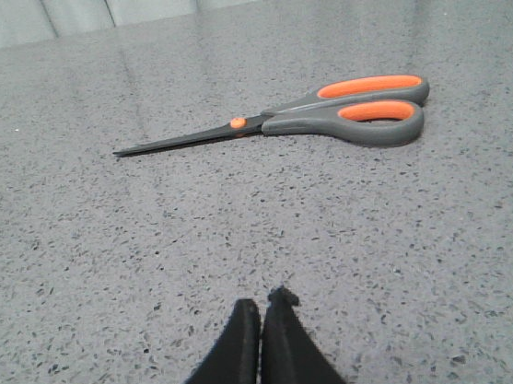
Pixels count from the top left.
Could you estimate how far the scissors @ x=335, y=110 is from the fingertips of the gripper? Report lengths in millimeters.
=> 191 mm
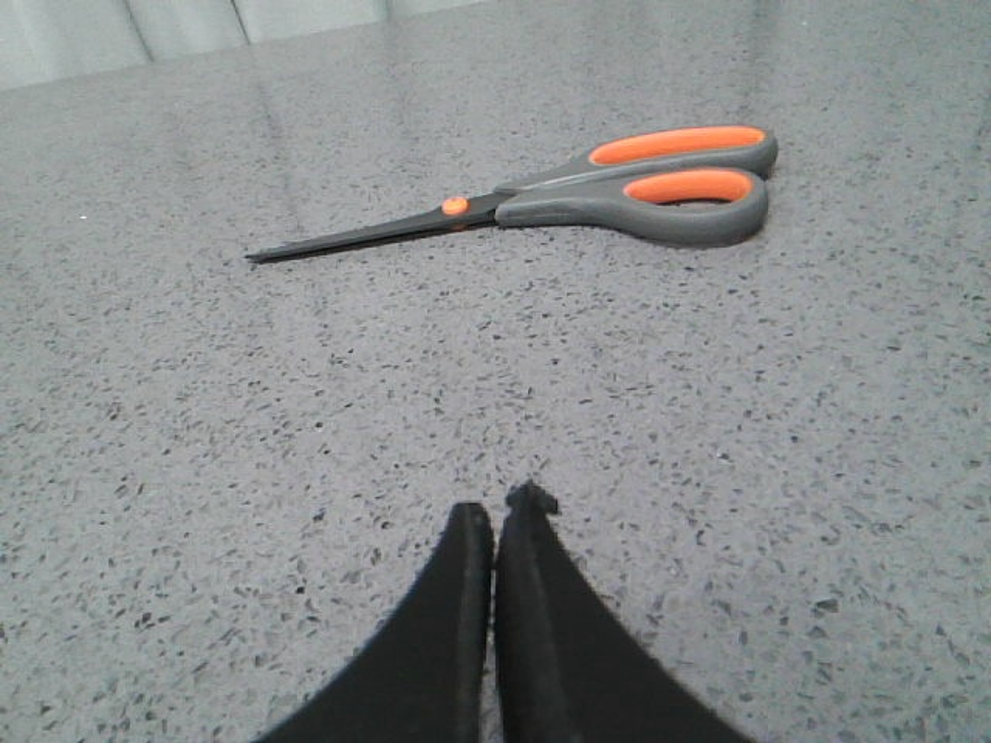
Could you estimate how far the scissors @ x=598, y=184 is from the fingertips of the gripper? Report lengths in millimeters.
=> 191 mm
